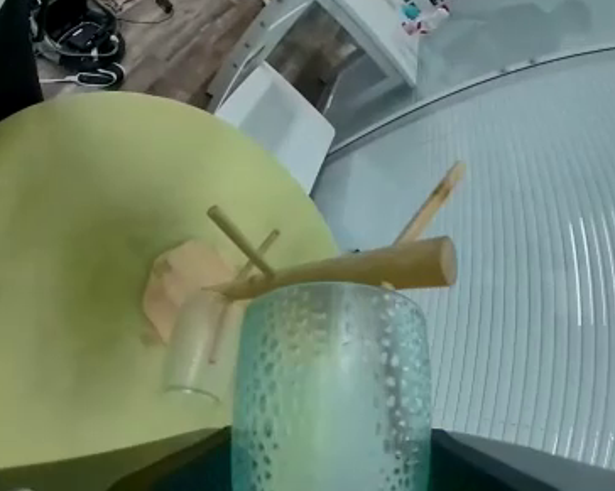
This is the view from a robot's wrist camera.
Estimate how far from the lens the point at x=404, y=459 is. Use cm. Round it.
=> Approx. 5 cm.
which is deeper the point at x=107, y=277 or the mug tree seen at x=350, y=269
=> The point at x=107, y=277.
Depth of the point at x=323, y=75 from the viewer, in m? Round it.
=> Approx. 1.81 m.
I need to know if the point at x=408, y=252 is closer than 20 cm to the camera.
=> Yes.
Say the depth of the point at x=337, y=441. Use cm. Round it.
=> Approx. 5 cm.
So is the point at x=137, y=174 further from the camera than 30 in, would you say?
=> No.
